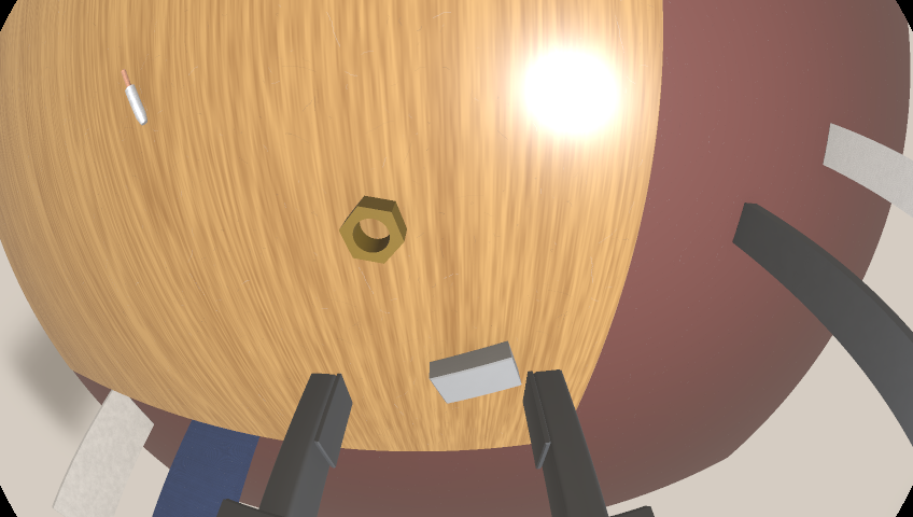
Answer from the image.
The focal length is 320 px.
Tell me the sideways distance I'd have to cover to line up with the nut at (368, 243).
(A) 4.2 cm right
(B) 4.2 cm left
B
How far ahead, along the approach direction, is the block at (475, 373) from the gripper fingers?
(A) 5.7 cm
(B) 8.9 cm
B
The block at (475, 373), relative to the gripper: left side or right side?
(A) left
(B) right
B
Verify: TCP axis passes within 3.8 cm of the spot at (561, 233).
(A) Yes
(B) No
B
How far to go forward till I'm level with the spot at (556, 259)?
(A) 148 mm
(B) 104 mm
B
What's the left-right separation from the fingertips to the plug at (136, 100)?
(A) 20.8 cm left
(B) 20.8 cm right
A
